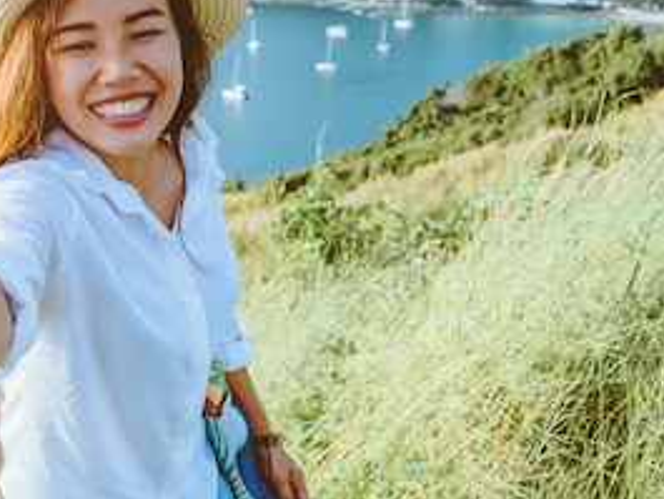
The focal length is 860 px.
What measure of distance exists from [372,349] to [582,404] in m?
0.87

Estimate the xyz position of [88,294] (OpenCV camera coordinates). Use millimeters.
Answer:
(-403, 75, 1377)

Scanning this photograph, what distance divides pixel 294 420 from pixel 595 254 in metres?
1.22

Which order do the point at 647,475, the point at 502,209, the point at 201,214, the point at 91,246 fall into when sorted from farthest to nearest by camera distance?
the point at 502,209, the point at 647,475, the point at 201,214, the point at 91,246

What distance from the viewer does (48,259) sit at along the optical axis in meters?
1.31

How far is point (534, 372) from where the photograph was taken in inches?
114

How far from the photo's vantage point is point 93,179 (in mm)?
1451

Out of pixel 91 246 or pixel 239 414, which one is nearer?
pixel 91 246

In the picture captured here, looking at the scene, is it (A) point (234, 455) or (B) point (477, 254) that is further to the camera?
(B) point (477, 254)

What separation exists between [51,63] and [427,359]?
6.23 feet

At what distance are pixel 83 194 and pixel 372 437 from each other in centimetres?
166

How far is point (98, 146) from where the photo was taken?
1550 millimetres

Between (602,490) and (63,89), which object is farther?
(602,490)

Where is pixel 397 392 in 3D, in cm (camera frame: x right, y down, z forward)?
(21, 48, 297)

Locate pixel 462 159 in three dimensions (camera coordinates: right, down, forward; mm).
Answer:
(2426, -1747, 17419)

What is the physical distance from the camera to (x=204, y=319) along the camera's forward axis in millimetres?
1625

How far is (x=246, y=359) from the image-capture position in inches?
84.4

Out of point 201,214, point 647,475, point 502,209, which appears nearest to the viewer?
point 201,214

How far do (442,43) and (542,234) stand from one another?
217ft

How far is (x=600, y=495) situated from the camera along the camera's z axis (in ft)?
8.82

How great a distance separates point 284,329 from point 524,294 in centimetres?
127

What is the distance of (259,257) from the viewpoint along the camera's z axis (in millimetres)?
7929

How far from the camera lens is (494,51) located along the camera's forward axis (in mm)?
61708
